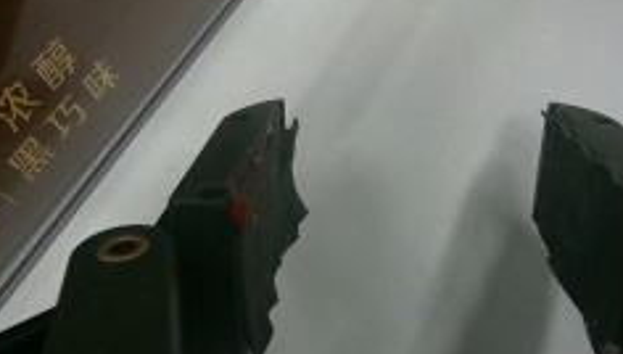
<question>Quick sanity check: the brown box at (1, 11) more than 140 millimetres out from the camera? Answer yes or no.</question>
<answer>No</answer>
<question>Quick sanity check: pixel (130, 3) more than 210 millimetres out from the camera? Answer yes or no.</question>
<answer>No</answer>
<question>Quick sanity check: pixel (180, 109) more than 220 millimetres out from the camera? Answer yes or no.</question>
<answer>No</answer>
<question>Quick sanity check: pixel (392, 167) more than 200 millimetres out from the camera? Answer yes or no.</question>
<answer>No</answer>
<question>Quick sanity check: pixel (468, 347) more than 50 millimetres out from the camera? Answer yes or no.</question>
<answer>Yes</answer>
